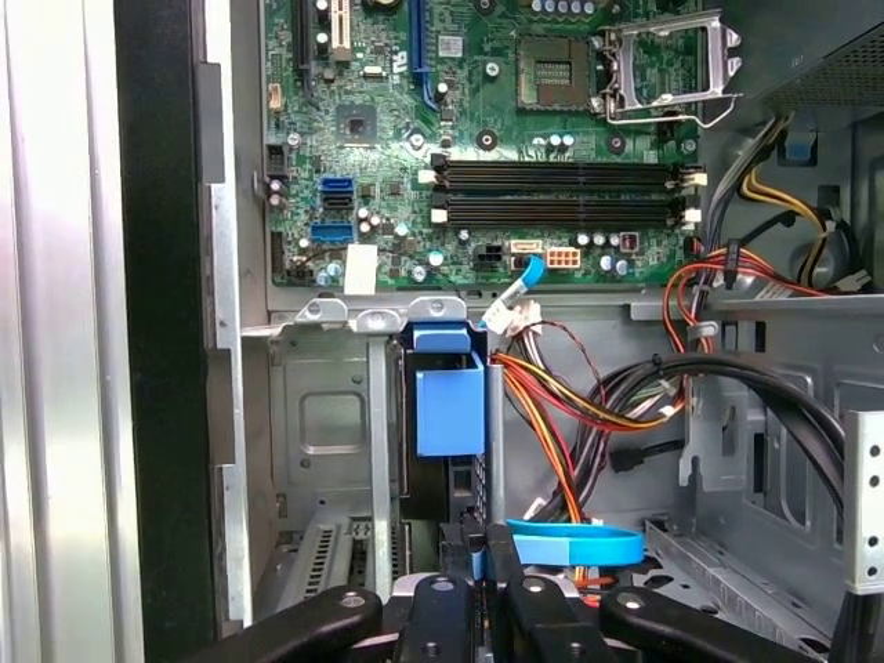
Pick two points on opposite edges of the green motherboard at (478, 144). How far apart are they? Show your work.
Real span ≈ 24.0 cm
Endpoints: (267, 144), (696, 144)
Span in the image = 696 − 267 = 429 px
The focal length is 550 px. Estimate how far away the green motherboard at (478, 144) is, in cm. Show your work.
Depth = focal length × real span / span in the image = 550 × 24.0 / 429 = 30.8 cm
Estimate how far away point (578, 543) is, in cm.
17.3
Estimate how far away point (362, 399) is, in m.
0.32
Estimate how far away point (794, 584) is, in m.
0.25
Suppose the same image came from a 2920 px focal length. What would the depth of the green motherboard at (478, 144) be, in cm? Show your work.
Depth = focal length × real span / span in the image = 2920 × 24.0 / 429 = 163.4 cm
